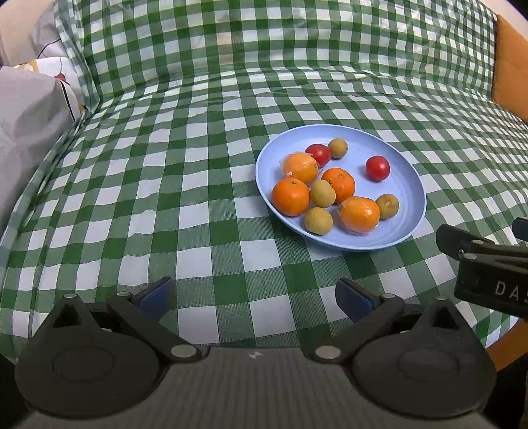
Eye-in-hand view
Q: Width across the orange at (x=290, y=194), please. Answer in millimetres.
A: 38
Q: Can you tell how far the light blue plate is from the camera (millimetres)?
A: 272
